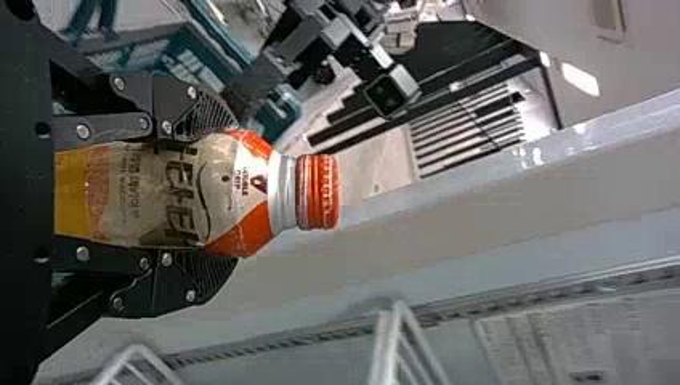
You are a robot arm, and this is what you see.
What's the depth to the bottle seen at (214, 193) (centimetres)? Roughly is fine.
About 13 centimetres from the camera.
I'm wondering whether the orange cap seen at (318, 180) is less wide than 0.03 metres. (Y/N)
Y
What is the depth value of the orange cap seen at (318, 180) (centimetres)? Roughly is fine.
14 centimetres or so.
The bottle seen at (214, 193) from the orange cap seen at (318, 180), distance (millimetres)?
39 millimetres
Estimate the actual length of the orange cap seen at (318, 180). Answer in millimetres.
That's around 29 millimetres.
